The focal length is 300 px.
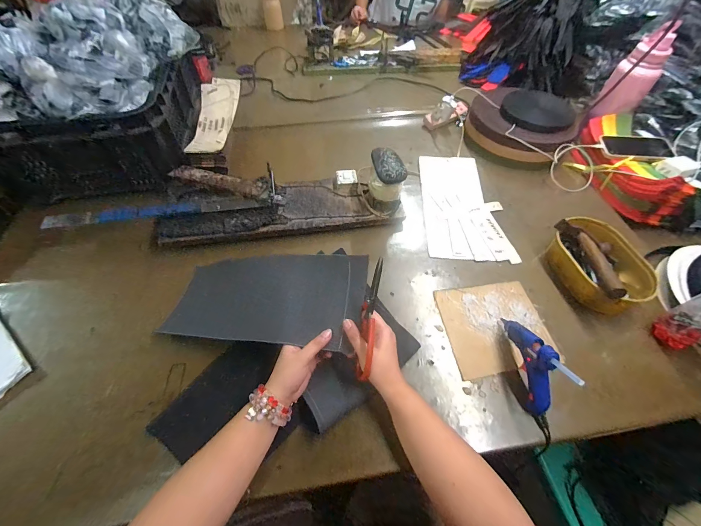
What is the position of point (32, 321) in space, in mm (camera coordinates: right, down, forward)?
(-548, 101, 515)

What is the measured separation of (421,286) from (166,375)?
0.46 meters

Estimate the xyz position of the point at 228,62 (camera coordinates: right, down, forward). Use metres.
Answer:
(-0.441, -0.724, 1.080)

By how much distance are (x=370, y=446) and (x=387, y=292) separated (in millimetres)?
253

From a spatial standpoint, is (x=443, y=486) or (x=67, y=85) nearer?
(x=443, y=486)

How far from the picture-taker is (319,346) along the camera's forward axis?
1.384ft

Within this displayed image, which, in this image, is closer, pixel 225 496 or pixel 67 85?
pixel 225 496

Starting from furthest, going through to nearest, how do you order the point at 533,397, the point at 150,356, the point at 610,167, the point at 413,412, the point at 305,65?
the point at 305,65
the point at 610,167
the point at 150,356
the point at 533,397
the point at 413,412

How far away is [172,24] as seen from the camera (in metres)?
0.64

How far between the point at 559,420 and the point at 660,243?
0.45 m

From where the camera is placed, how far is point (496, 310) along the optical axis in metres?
0.54

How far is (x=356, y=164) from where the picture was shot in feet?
2.64

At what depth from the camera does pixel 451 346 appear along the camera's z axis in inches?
19.95

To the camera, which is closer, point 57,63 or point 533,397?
point 533,397

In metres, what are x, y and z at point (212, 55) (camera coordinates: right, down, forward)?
(-0.481, -0.723, 1.042)

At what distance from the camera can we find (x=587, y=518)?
607mm

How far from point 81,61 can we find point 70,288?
0.41 m

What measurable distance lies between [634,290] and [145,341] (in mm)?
872

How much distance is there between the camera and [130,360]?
19.14 inches

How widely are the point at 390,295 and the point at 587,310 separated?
0.37 m

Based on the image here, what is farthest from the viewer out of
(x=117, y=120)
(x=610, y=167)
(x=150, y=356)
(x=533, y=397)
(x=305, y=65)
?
(x=305, y=65)

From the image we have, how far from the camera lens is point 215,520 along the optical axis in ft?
1.12

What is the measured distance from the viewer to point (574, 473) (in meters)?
0.65
